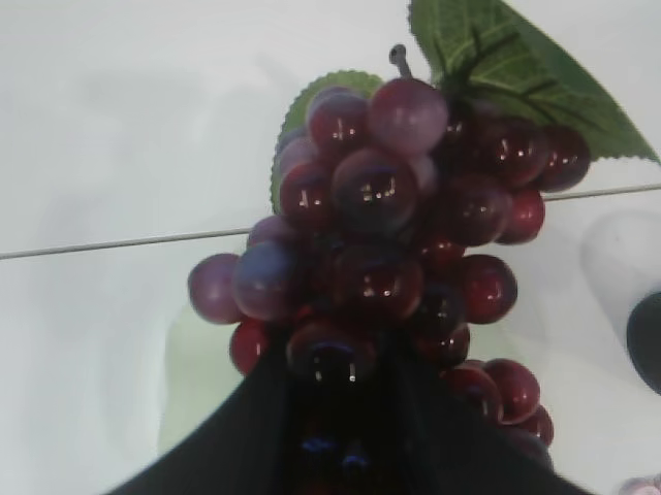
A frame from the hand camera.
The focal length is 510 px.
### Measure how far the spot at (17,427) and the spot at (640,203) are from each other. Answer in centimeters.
approximately 47.3 cm

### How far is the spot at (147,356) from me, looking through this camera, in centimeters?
approximately 35.6 cm

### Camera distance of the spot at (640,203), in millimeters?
approximately 389 mm

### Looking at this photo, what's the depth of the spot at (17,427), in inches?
approximately 13.5 in

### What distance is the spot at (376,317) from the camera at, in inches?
approximately 3.6 in

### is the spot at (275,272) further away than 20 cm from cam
no

